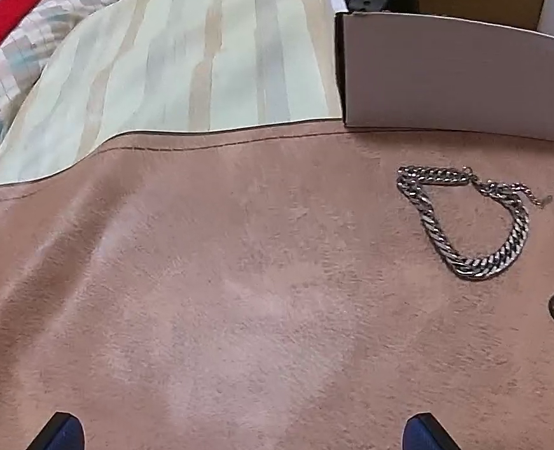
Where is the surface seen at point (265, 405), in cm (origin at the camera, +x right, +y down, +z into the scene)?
(-0.4, 6.8, 13.7)

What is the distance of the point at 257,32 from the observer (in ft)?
0.889

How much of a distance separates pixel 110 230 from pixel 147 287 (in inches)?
1.62

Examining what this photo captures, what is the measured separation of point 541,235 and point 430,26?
0.110 m

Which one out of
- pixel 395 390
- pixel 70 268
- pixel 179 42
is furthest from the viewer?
pixel 179 42

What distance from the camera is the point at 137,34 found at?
303 mm

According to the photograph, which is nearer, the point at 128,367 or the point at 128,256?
the point at 128,367

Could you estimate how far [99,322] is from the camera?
0.162 meters

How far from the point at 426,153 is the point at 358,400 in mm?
129

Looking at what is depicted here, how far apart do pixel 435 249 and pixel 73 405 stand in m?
0.176

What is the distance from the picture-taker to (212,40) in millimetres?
273

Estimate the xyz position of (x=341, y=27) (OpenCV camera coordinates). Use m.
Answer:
(0.029, -0.088, 0.155)

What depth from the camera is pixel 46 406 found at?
142mm

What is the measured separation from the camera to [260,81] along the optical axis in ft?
0.776

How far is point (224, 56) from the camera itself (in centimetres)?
25.7

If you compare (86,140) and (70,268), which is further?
(86,140)

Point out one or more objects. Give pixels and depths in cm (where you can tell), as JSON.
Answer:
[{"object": "striped cloth", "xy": [187, 55], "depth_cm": 26.5}, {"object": "thick silver chain", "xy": [467, 220]}, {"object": "pink cloth", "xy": [238, 316], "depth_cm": 15.8}, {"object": "white cardboard box", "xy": [480, 74], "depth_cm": 16.5}, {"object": "black watch", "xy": [385, 0], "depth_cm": 18.8}]

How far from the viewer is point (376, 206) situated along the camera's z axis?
17.9 cm
